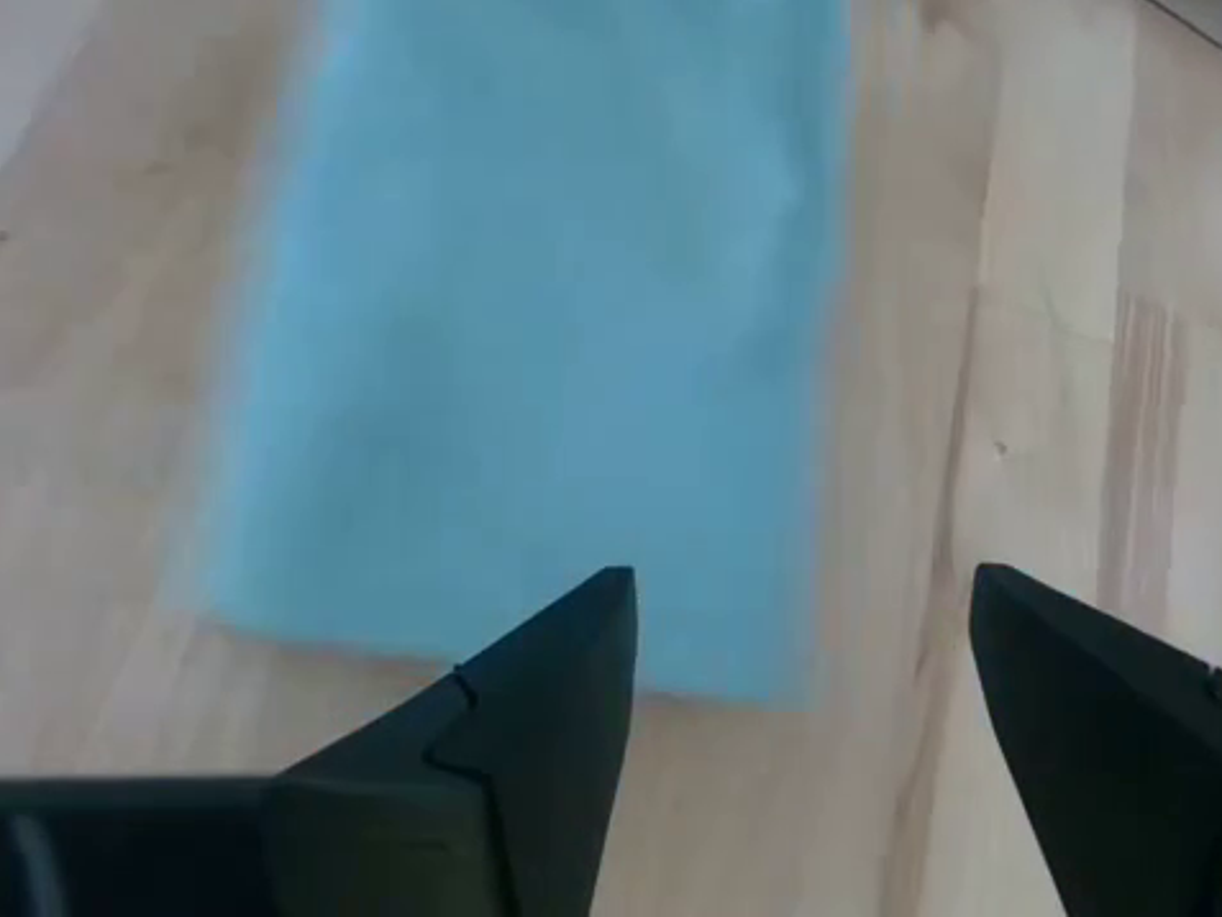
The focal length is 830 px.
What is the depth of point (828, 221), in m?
0.198
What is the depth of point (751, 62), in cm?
20.1
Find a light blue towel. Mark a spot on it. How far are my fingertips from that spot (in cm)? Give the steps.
Where the fingertips would meet: pixel (810, 607), depth ≈ 11.0 cm
Light blue towel: pixel (518, 413), depth ≈ 15.8 cm
Ahead = object depth - fingertip depth = 15.8 - 11.0 = 4.8 cm
Right of the fingertips ≈ -5.1 cm
Down from the fingertips ≈ -2.8 cm
Total distance = √(ahead² + right² + down²) = √(4.8² + (-5.1)² + (-2.8)²) = 7.5 cm
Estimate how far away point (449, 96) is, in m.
0.168
